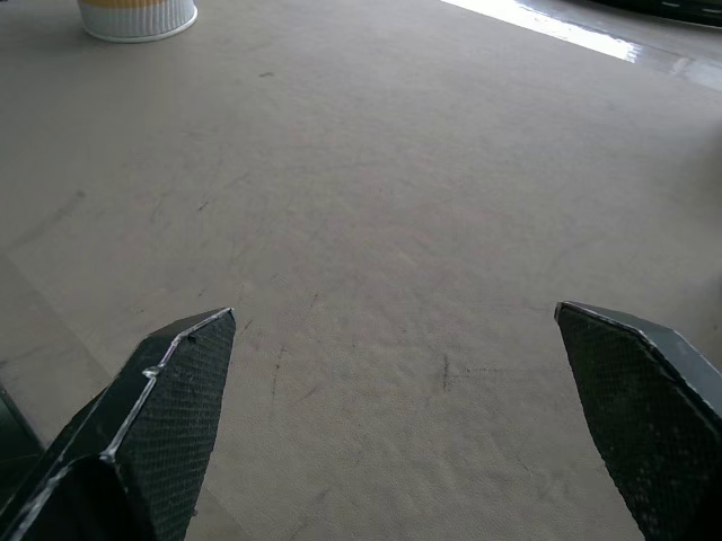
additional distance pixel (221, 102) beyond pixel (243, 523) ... 135 mm
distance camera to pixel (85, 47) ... 287 mm
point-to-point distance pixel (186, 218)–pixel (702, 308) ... 193 mm
